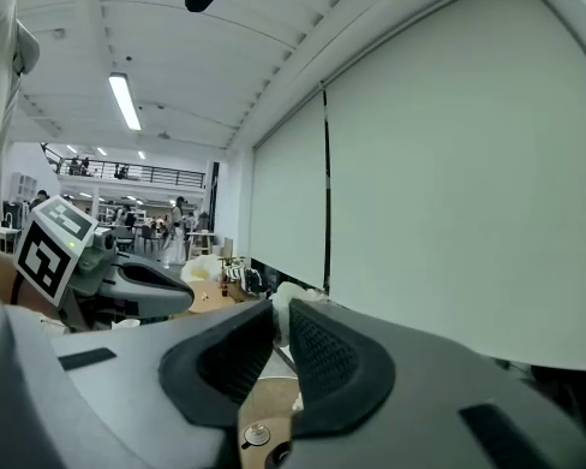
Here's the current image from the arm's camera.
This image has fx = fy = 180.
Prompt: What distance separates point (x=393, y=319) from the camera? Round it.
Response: 3 ft

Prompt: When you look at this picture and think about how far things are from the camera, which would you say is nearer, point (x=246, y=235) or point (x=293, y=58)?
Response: point (x=293, y=58)

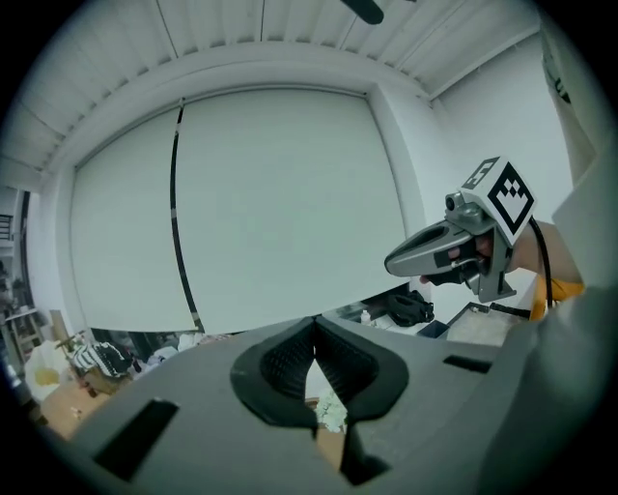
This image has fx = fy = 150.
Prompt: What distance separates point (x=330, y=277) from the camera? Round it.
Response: 3 ft

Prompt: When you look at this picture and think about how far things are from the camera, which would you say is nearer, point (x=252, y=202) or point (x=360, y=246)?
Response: point (x=252, y=202)

